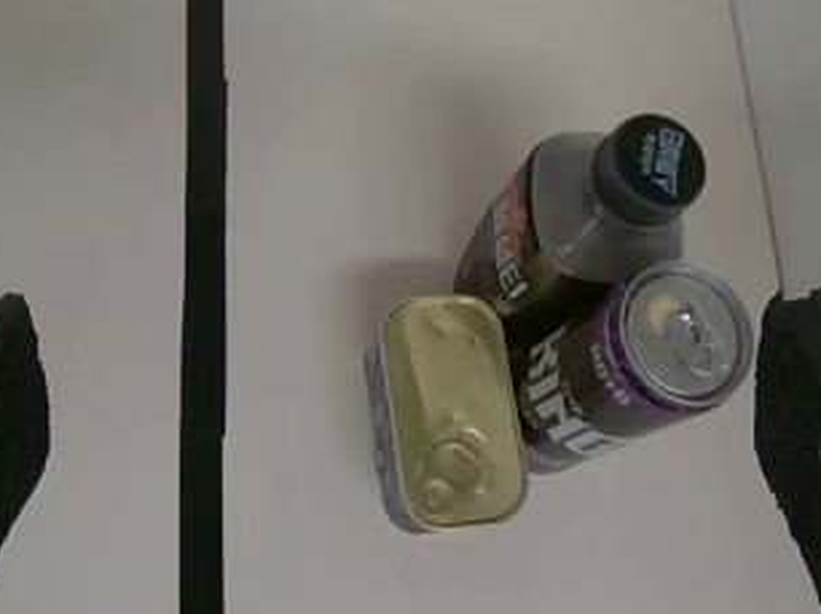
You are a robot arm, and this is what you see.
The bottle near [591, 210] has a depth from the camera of 15.9 in.
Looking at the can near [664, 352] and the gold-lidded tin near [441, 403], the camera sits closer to the can.
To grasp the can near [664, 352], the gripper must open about 1.9 in.
